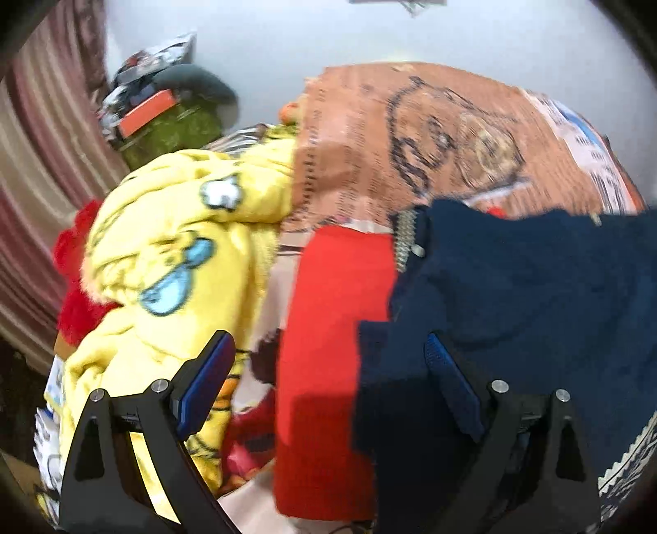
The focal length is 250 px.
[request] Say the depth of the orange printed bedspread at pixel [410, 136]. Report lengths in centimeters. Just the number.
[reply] 26.1
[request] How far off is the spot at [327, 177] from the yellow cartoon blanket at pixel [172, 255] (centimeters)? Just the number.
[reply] 17.5
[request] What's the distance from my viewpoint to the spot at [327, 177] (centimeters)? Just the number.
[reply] 26.3
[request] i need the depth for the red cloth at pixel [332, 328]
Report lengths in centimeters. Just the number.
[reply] 16.7
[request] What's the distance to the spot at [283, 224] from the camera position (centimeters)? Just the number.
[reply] 27.6
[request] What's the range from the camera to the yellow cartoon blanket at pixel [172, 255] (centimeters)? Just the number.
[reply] 16.5
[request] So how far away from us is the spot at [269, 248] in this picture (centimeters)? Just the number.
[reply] 24.8
